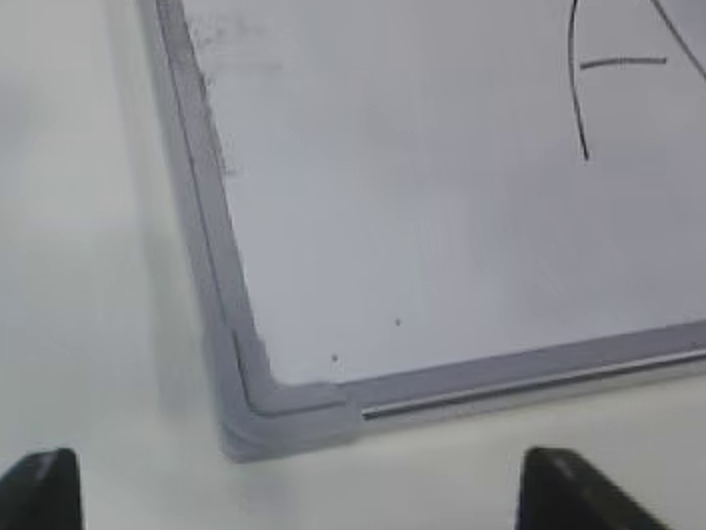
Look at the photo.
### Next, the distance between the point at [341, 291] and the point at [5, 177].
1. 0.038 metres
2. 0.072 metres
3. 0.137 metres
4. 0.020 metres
3

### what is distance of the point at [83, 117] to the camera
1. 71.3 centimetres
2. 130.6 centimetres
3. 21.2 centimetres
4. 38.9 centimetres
4

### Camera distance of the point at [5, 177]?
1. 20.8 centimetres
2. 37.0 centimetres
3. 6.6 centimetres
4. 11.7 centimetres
2

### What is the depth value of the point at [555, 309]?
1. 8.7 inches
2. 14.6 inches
2

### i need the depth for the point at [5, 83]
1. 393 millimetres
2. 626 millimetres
1

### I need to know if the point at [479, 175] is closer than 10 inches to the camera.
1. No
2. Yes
1

